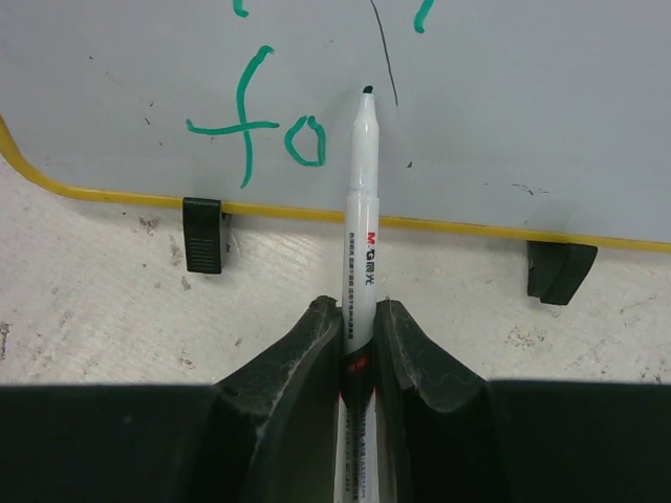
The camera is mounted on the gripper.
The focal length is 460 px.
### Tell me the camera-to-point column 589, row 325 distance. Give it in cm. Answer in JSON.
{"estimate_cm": 21.1}

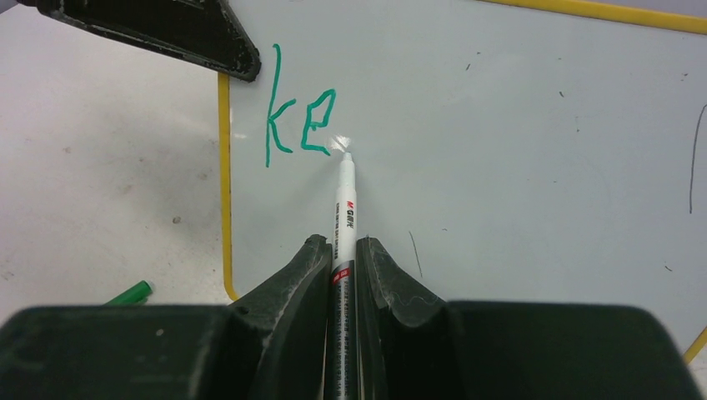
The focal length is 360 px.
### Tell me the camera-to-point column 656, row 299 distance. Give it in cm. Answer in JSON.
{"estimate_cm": 21.0}

